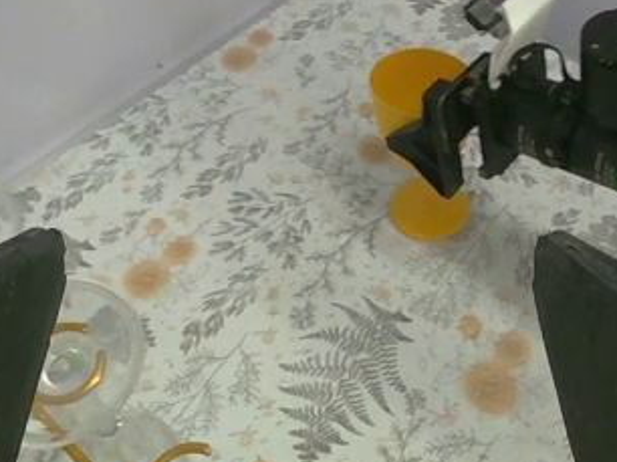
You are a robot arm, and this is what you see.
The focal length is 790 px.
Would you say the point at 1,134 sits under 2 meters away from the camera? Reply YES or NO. YES
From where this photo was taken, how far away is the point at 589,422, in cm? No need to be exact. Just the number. 12
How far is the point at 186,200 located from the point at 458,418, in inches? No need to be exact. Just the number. 13
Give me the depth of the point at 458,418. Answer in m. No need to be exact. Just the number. 0.65
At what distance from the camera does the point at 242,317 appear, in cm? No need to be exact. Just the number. 70
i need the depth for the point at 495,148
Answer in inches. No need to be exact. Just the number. 22
